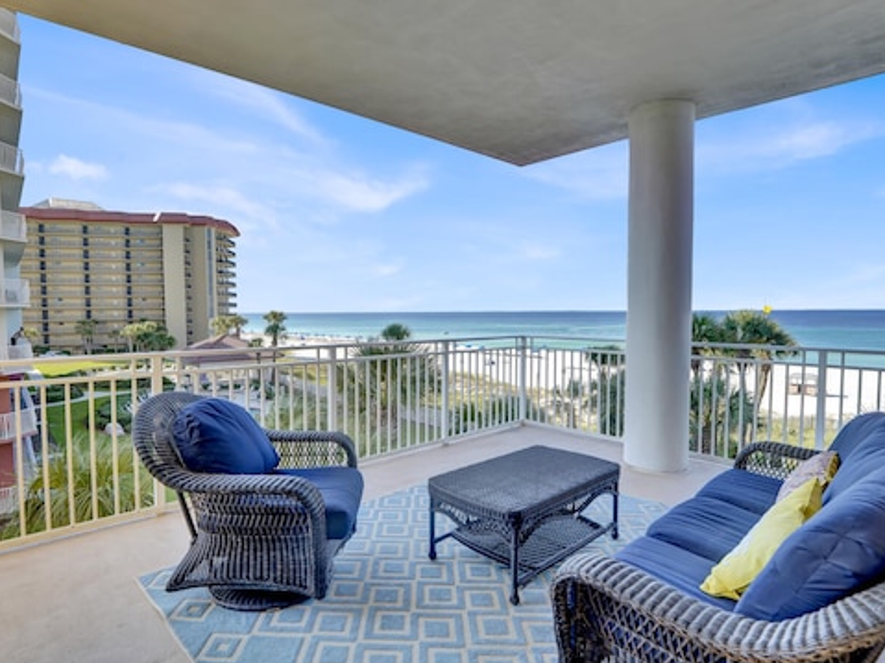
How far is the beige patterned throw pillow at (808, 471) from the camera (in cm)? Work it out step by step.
Endpoints: (776, 500), (837, 454)
Physical size ≈ 26.5 cm
Size in the image = √((837 - 776)² + (500 - 454)²) = 76 px
Focal length ≈ 490 px
Distance = focal length × physical size / size in the image = 490 × 26.5 / 76 = 170.9 cm
